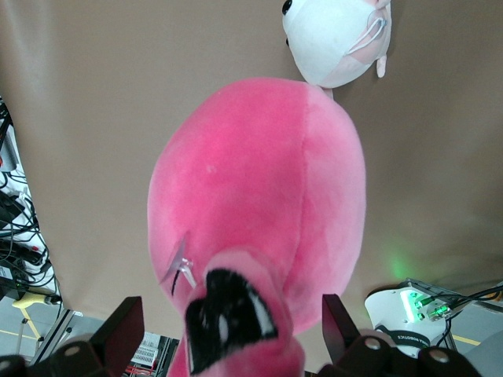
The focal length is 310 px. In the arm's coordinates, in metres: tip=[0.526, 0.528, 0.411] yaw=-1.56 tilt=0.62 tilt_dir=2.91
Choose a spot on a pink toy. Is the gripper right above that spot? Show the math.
Pink toy: pixel (257, 194)
Where the gripper would land: (286, 57)
Error right in the image ≈ 0.006 m (measured in the arm's xy plane; from this camera angle, the point appears left of the landing spot)
Error up in the image ≈ 0.037 m (measured in the arm's xy plane; from this camera angle, the point appears below the landing spot)
Image right, in the arm's axes = (cos(yaw), sin(yaw)) = (cos(-1.56), sin(-1.56)) = (0.011, -1.000)
Image up, in the arm's axes = (-sin(yaw), cos(yaw)) = (1.000, 0.011)
Move = error right × image right + error up × image up = 0.006 × (0.011, -1.000) + 0.037 × (1.000, 0.011) = (0.037, -0.006) m
Goal = tip + move = (0.526, 0.528) + (0.037, -0.006) = (0.563, 0.522) m
Distance to move = √(0.037² + (-0.006)²) = 0.037 m
Lined up (within 0.02 m)? 0.037 ≥ 0.02, so no
